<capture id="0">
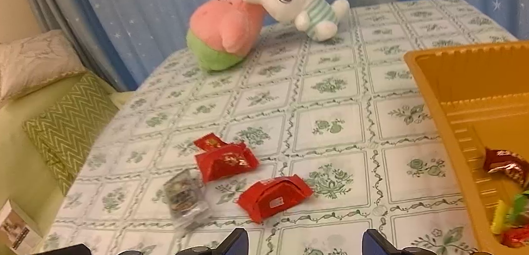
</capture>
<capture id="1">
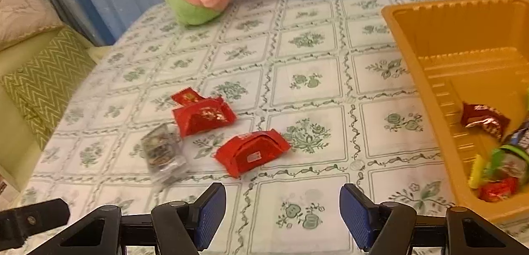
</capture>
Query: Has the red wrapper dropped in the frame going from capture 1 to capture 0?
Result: Yes.
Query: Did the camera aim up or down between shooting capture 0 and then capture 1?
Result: Down.
